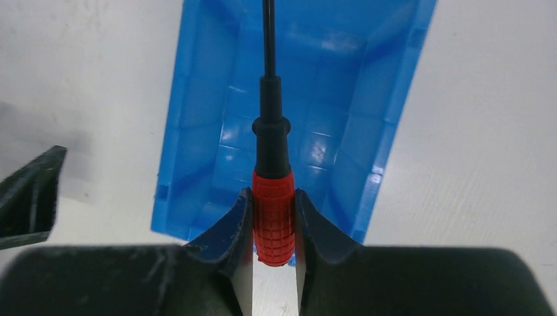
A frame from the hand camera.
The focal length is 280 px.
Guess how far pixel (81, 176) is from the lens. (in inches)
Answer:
roughly 12.9 inches
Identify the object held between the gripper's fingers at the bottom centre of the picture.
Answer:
It is a tool with a red and black handle and a thin dark shaft, possibly a screwdriver.
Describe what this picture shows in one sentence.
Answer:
A black gripper holds a red and black tool with a thin dark shaft above a blue plastic bin on a pale surface.
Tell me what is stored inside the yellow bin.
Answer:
The bin is blue, not yellow.
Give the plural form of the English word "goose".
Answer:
The plural of "goose" is "geese".
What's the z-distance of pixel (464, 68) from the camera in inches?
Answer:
roughly 11.1 inches
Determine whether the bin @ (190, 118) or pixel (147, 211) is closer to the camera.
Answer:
the bin @ (190, 118)
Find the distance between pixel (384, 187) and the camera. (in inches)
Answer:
roughly 12.1 inches
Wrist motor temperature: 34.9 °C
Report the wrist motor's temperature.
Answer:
The wrist motor's temperature is 34.9 °C.
